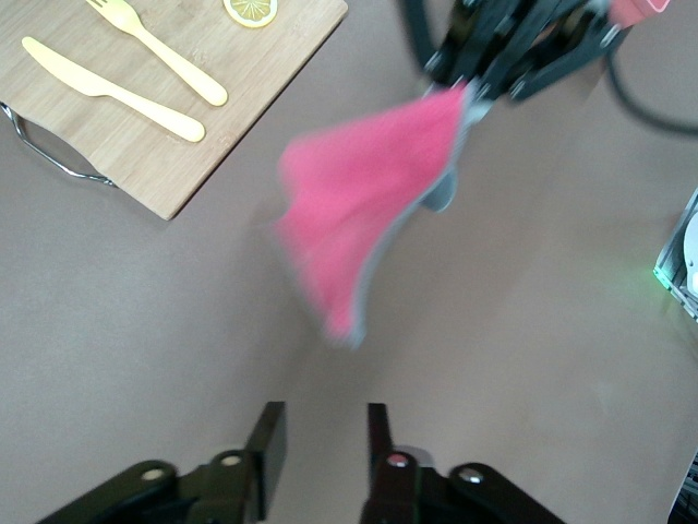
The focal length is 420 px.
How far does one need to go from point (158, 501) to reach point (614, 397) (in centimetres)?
73.0

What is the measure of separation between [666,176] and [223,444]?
31.45 inches

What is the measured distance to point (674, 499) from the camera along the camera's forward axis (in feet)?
2.27

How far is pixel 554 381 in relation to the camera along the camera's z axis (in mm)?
614

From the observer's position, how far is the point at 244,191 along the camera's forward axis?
0.47 m

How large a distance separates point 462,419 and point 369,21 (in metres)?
0.53

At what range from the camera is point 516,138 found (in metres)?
0.60

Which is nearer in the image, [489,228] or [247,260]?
[247,260]

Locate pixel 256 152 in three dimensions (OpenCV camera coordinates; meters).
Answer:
(-0.109, -0.130, 0.481)

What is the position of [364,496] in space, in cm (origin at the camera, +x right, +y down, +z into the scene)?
(1.5, 27.9, 51.1)

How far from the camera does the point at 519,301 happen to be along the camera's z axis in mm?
598

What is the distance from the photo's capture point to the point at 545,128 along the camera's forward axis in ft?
2.05

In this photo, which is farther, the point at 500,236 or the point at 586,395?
the point at 586,395

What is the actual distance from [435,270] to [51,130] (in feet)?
1.47

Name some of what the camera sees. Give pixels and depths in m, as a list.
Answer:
- cloth (365, 213): 0.243 m

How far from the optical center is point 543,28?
0.26 meters

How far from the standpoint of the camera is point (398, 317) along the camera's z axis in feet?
1.75

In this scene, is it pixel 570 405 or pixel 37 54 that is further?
pixel 570 405
